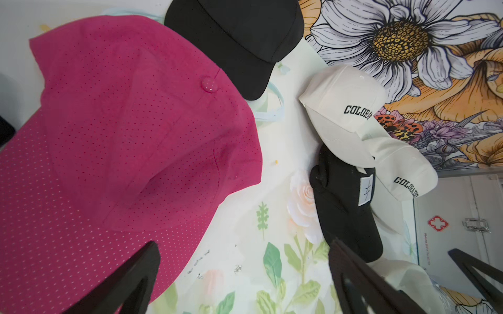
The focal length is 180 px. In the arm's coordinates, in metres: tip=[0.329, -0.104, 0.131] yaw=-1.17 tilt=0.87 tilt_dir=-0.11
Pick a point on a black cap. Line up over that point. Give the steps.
Black cap: at (343, 188)
Going straight down, the gripper lands at: (195, 227)
Error right in the image ≈ 0.242 m
Error up in the image ≈ 0.045 m
Image right, in the arm's axes = (cos(yaw), sin(yaw)) = (cos(-1.17), sin(-1.17)) = (0.390, -0.921)
Image up, in the arm's axes = (-sin(yaw), cos(yaw)) = (0.921, 0.390)
Move = error right * image right + error up * image up = 0.242 * (0.390, -0.921) + 0.045 * (0.921, 0.390) = (0.136, -0.205) m
New position = tip + move = (0.329, -0.104) + (0.136, -0.205) = (0.465, -0.309) m
Distance to move = sqrt(0.136^2 + (-0.205)^2) = 0.246 m
Lined up before moving (within 0.02 m)? 0.246 >= 0.02, so no
